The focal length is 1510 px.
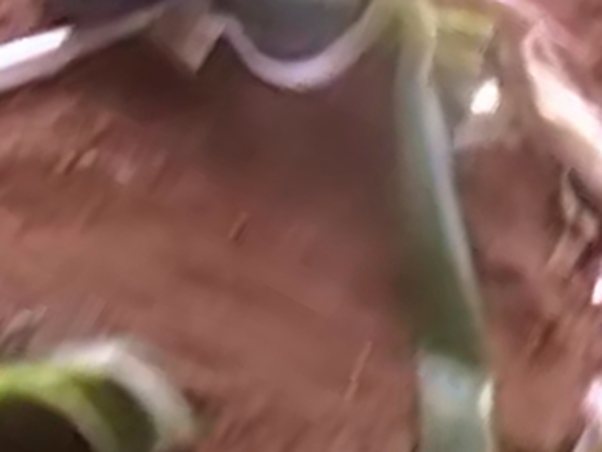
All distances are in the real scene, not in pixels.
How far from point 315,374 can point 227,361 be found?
42mm

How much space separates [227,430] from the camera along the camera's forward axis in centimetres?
69.8

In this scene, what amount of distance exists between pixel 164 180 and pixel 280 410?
5.25 inches

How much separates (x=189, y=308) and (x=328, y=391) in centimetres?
7.9

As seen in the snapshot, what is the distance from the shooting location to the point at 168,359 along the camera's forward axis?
716 mm

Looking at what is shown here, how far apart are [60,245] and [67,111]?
0.074 metres

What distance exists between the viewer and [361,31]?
0.746m

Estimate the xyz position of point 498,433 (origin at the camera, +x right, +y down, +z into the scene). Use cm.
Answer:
(8.7, 9.3, 66.7)

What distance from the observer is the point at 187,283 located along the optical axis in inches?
28.94

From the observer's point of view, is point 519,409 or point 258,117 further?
point 258,117

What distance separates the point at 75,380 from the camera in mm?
709

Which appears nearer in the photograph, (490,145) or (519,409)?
(519,409)

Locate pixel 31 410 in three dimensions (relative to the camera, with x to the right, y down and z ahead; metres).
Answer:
(-0.121, 0.084, 0.705)

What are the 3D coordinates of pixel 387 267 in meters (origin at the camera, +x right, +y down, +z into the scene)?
(0.041, 0.020, 0.725)

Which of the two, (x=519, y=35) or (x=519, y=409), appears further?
(x=519, y=35)

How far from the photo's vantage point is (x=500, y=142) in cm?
73.9

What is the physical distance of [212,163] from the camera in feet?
2.483

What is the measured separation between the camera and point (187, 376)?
2.340ft

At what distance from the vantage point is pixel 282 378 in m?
0.711

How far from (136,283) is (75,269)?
30mm

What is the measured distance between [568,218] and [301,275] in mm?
131
